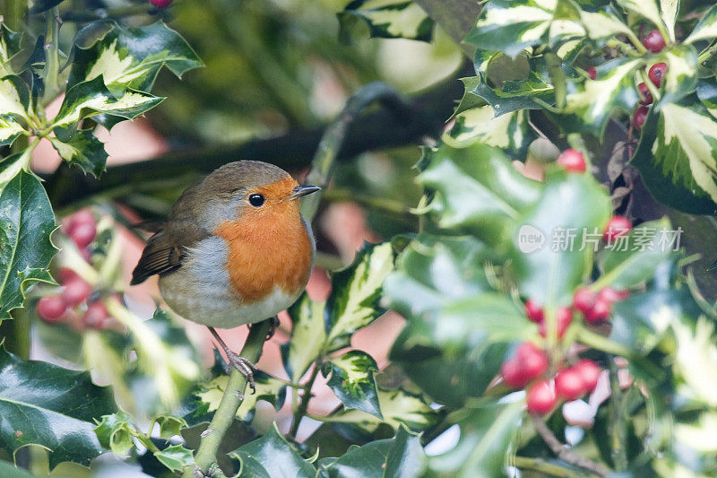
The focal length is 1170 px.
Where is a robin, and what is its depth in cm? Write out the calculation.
Location: (232, 250)
Opposite edges: (191, 320), (280, 169)
Span in pixels = √((280 - 191)² + (320 - 169)²) = 175 px
True span ≈ 9.0 cm
Distance from the camera = focal length × true span / span in pixels = 1170 × 9.0 / 175 = 60.2 cm
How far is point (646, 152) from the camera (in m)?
0.443
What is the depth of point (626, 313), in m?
0.373
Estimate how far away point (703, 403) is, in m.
0.363
